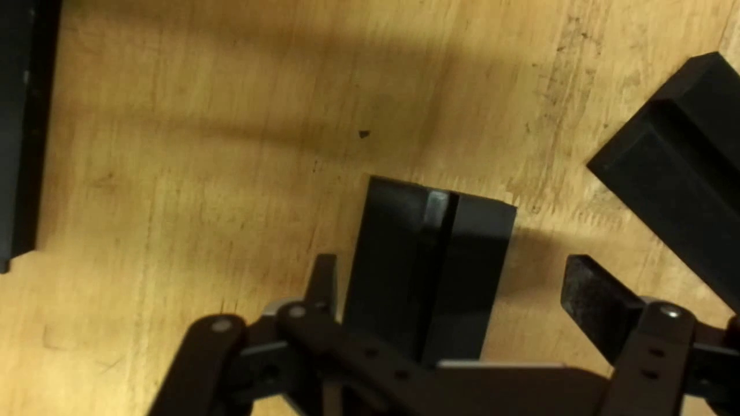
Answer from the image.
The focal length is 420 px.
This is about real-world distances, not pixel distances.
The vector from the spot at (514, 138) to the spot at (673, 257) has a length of 4 inches.
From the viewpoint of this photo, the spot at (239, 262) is 8 inches away.
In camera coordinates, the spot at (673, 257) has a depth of 8 inches.
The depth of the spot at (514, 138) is 7 inches.
